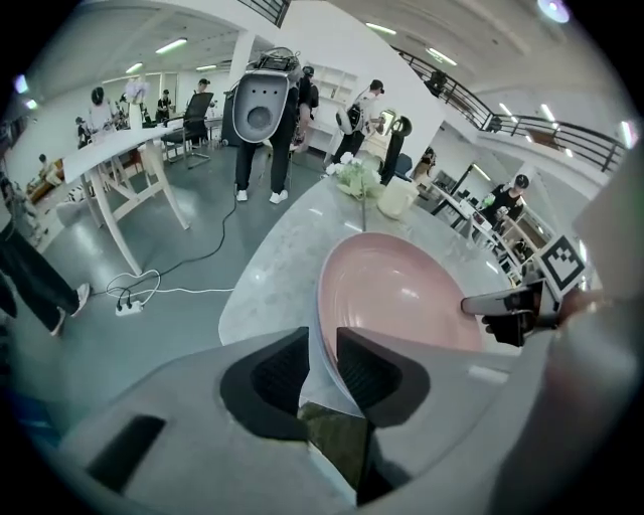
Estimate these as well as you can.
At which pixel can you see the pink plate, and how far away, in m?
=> 403,293, 0.19 meters
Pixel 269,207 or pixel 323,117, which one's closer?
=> pixel 269,207
